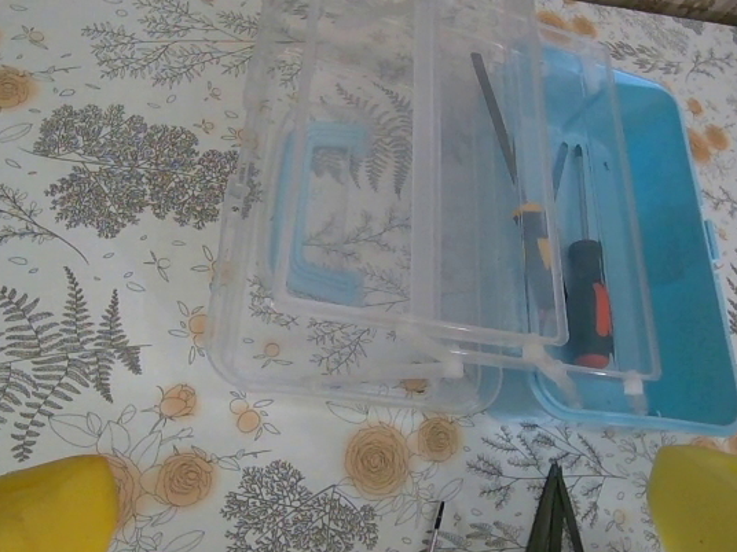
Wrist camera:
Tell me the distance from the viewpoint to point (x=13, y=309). 276mm.
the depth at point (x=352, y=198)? 369mm.
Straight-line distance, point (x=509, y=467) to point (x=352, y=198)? 204mm.
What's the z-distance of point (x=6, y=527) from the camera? 69mm.
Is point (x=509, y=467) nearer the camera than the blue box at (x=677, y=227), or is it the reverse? Point (x=509, y=467).
